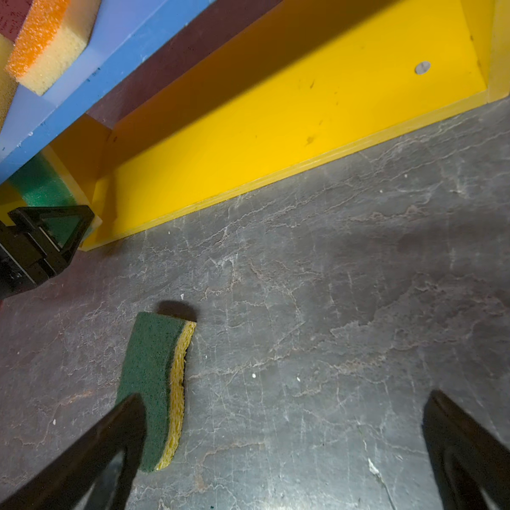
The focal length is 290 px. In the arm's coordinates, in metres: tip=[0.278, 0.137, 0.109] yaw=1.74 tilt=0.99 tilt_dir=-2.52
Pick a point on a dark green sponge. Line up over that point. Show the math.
Dark green sponge: at (150, 375)
Where the gripper would land: (372, 397)
Gap right in the picture ≈ -0.182 m
Gap up in the picture ≈ 0.009 m
Picture right, in the arm's axes = (cos(yaw), sin(yaw)) = (cos(1.74), sin(1.74)) = (-0.168, 0.986)
Picture up, in the arm's axes = (-sin(yaw), cos(yaw)) = (-0.986, -0.168)
Move = gap right * picture right + gap up * picture up = -0.182 * (-0.168, 0.986) + 0.009 * (-0.986, -0.168) = (0.022, -0.181) m
Target = tip + move = (0.278, 0.137) + (0.022, -0.181) = (0.300, -0.044) m
Distance to move = sqrt(0.022^2 + (-0.181)^2) = 0.182 m
Lined up already (within 0.02 m)? 0.182 >= 0.02, so no
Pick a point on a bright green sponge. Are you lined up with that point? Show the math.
Bright green sponge: at (40, 187)
Where the gripper would land: (372, 397)
Gap right in the picture ≈ -0.334 m
Gap up in the picture ≈ 0.196 m
Picture right, in the arm's axes = (cos(yaw), sin(yaw)) = (cos(1.74), sin(1.74)) = (-0.168, 0.986)
Picture up, in the arm's axes = (-sin(yaw), cos(yaw)) = (-0.986, -0.168)
Move = gap right * picture right + gap up * picture up = -0.334 * (-0.168, 0.986) + 0.196 * (-0.986, -0.168) = (-0.137, -0.362) m
Target = tip + move = (0.278, 0.137) + (-0.137, -0.362) = (0.141, -0.225) m
Distance to move = sqrt((-0.137)^2 + (-0.362)^2) = 0.387 m
Lined up (within 0.02 m)? 0.387 >= 0.02, so no
